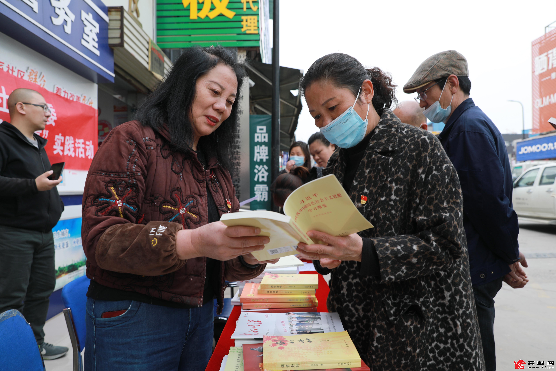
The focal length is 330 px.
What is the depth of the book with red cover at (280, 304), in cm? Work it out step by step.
Opposite edges: (241, 307), (317, 302)
Real size ~ 35.8 cm
Size in the image = sqrt((317 - 241)**2 + (307 - 302)**2) = 76 px
Distance = focal length * real size / size in the image = 330 * 35.8 / 76 = 155.4 cm
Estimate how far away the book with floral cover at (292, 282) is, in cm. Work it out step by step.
Opposite edges: (260, 282), (318, 282)
Real size ~ 28.2 cm
Size in the image = 318 - 260 = 58 px
Distance = focal length * real size / size in the image = 330 * 28.2 / 58 = 160.4 cm
